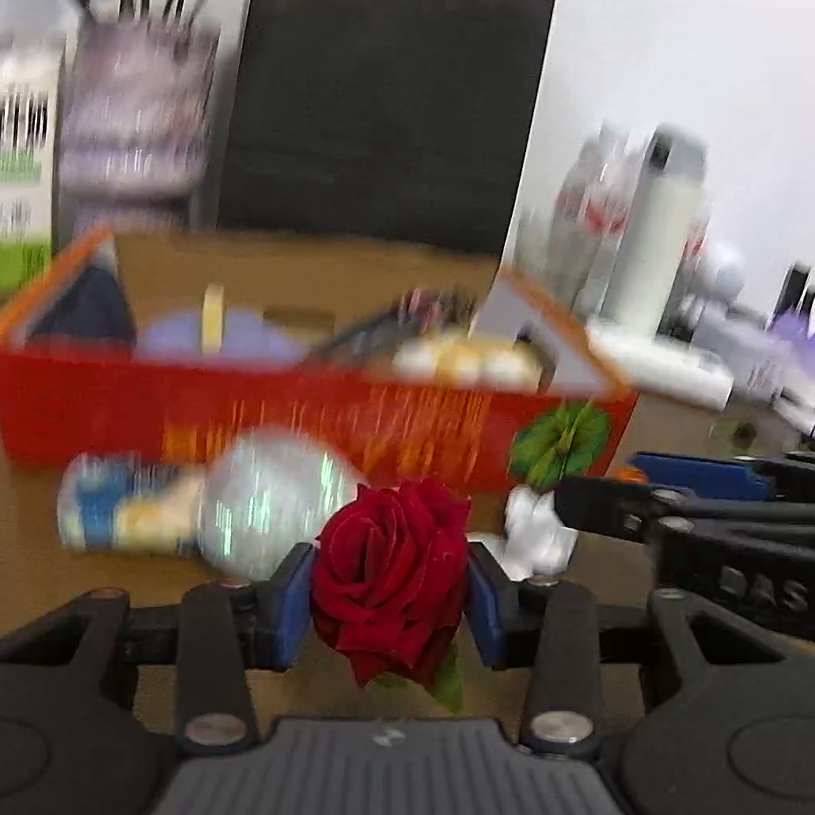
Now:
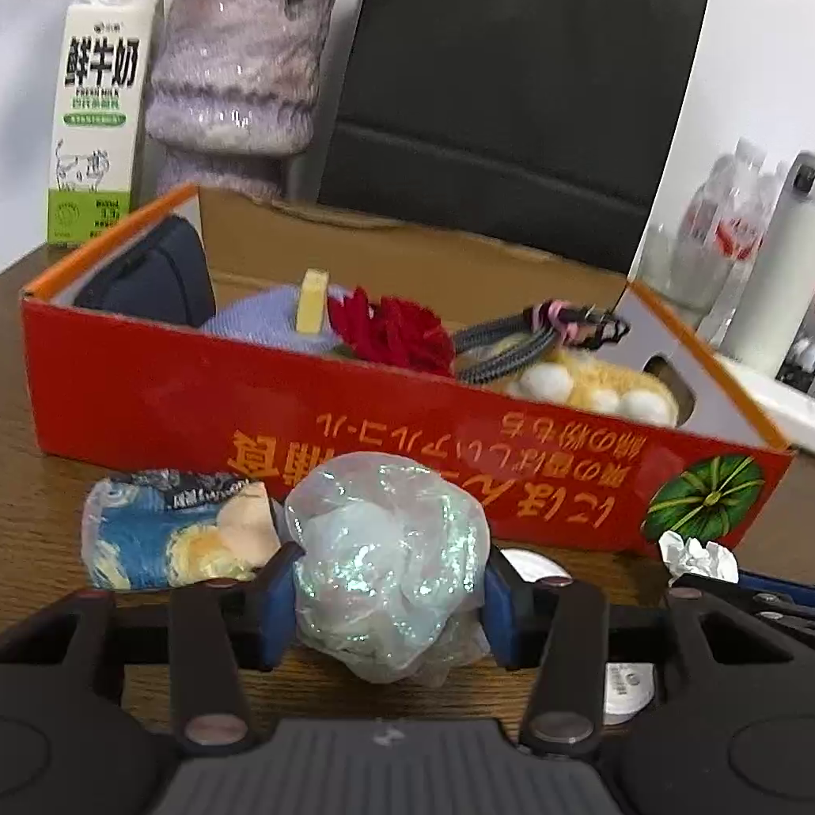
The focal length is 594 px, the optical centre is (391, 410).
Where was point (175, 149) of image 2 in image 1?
[87, 195]
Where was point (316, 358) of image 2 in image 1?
[219, 361]
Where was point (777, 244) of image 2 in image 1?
[641, 215]
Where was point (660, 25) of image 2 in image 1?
[512, 34]
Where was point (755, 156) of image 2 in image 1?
[620, 135]
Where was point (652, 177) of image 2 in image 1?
[514, 168]
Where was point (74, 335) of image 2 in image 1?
[29, 367]
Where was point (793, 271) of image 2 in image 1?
[658, 237]
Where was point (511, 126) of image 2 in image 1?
[381, 141]
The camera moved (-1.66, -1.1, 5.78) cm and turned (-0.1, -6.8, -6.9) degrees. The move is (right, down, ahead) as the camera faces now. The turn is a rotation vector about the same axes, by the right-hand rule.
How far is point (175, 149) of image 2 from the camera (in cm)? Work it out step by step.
Same point in image 1: (87, 195)
Lens distortion: too large to triangulate
Depth: about 38.7 cm
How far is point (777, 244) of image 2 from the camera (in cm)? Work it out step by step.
Same point in image 1: (641, 215)
Lens distortion: too large to triangulate
Depth: about 42.4 cm
